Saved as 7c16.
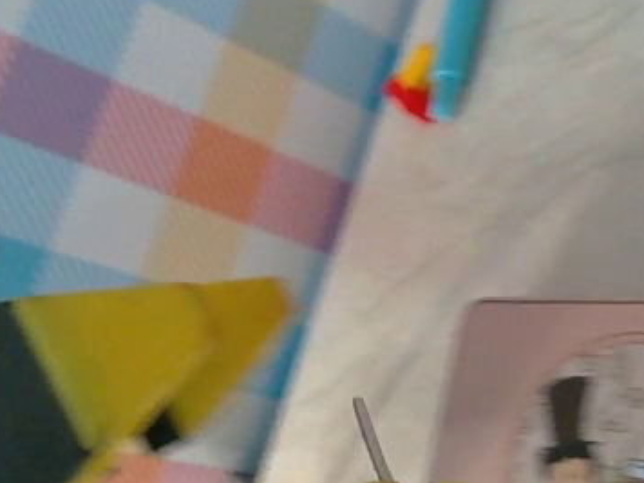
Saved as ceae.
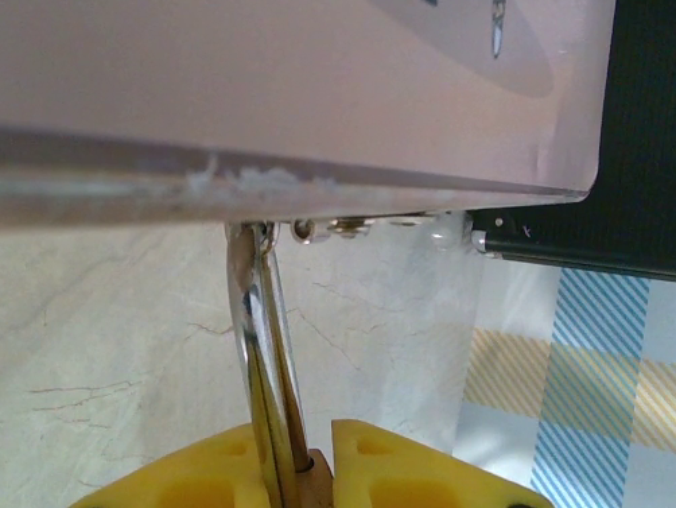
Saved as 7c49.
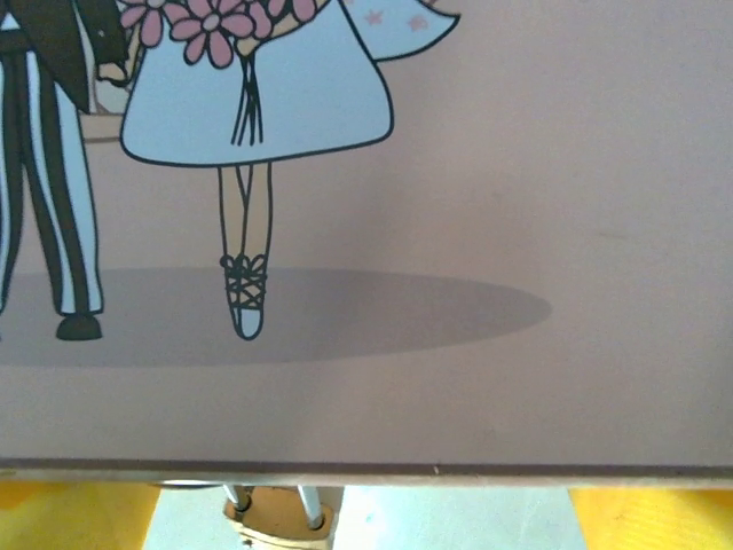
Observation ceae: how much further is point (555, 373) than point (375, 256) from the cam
About 0.31 meters.

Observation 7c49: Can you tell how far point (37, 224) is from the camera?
About 0.06 meters.

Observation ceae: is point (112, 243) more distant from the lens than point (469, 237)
no

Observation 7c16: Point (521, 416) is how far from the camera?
Maybe 0.32 meters.

